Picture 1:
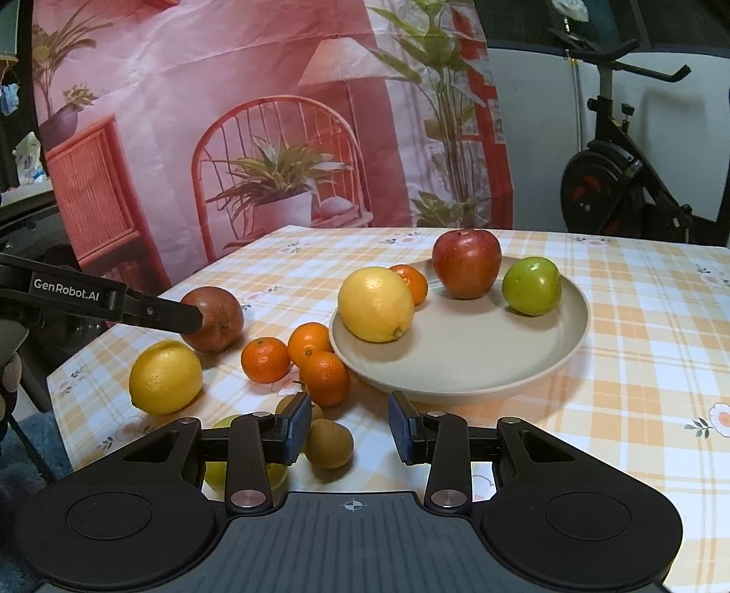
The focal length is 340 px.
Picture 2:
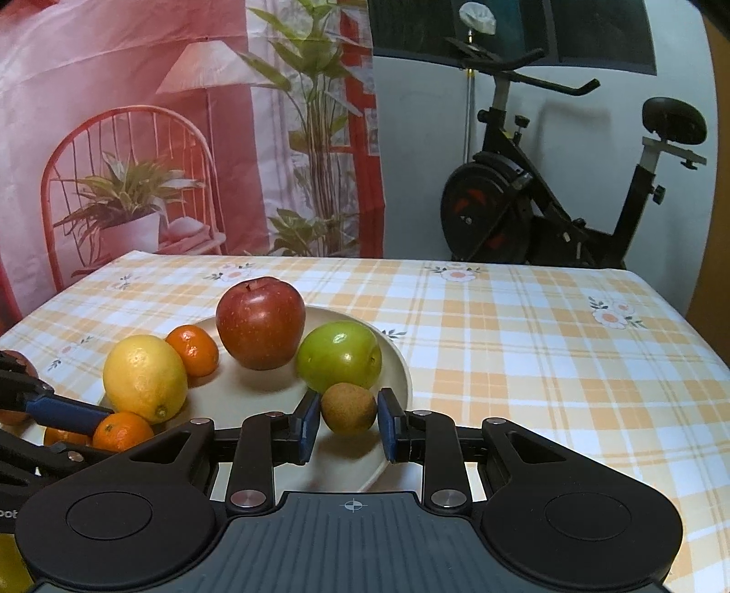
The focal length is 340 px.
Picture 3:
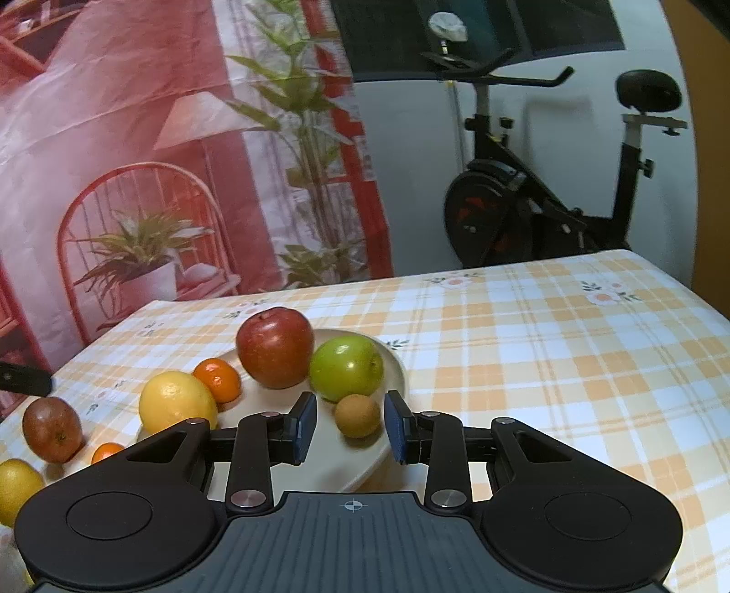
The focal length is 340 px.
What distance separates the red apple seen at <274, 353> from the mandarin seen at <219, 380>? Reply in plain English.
Straight-line distance, the red apple seen at <274, 353> to the mandarin seen at <219, 380>: 5.7 cm.

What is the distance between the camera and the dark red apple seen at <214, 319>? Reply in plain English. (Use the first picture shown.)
The scene depth at the dark red apple seen at <214, 319> is 28.4 cm.

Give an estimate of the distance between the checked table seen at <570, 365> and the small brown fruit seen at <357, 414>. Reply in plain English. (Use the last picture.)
The straight-line distance between the checked table seen at <570, 365> and the small brown fruit seen at <357, 414> is 15.4 cm.

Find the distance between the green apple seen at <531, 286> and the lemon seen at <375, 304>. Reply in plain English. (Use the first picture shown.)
The distance from the green apple seen at <531, 286> to the lemon seen at <375, 304> is 11.7 cm.

